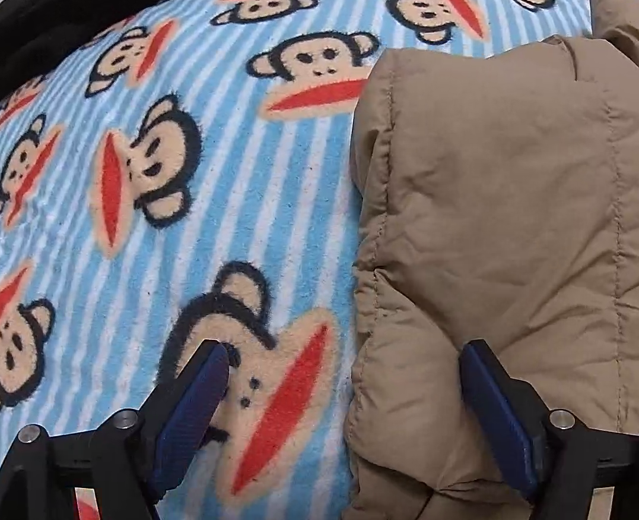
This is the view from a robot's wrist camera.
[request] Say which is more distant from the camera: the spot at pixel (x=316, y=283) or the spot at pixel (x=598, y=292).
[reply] The spot at pixel (x=316, y=283)
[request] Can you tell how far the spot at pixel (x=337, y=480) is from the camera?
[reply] 11.2 cm
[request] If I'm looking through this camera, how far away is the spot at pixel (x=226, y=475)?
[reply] 11.4 cm
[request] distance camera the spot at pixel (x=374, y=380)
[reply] 9.8 cm
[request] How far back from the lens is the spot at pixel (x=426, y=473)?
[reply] 9.1 cm
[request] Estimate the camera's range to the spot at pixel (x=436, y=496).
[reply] 9.1 cm
